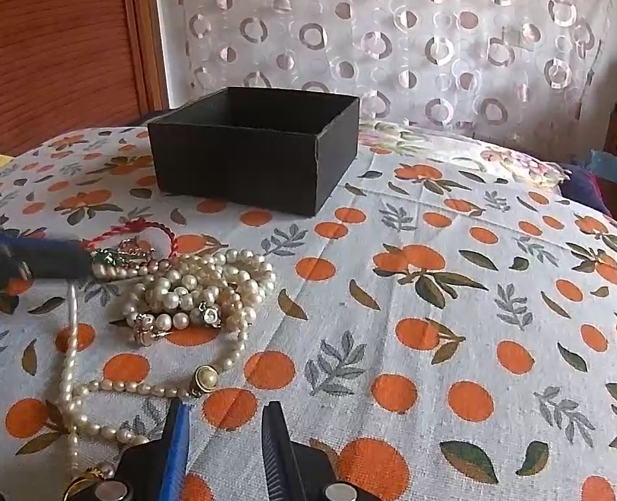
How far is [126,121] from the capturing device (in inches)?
50.40

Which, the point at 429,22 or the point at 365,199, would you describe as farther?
the point at 429,22

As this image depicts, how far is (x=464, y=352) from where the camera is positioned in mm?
178

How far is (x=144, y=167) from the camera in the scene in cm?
34.2

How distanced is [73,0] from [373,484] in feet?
4.354

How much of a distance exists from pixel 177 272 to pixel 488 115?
2.113 meters

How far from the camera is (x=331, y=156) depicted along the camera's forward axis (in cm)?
27.5

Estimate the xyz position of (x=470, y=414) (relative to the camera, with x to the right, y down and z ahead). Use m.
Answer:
(0.070, 0.063, 0.149)

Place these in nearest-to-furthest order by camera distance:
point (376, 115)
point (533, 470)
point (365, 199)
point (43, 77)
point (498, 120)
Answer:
point (533, 470), point (365, 199), point (43, 77), point (498, 120), point (376, 115)

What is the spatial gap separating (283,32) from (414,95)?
0.741 m

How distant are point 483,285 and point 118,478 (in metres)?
0.209

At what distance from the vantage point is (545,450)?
13.4 centimetres

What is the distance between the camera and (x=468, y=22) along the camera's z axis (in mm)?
1679

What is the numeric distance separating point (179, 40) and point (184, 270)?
2.372 meters

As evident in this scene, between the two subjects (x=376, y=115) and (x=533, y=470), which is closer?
(x=533, y=470)

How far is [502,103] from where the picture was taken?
1.837 meters

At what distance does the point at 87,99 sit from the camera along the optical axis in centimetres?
107.0

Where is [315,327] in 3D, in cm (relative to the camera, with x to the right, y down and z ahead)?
(0.3, 3.5, 18.5)

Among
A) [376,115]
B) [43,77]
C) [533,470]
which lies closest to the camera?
[533,470]

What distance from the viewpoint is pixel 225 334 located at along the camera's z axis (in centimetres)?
17.9

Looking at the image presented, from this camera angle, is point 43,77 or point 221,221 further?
point 43,77

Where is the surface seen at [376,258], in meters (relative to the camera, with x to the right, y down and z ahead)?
(0.040, 0.004, 0.235)

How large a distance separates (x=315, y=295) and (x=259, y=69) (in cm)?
218.7
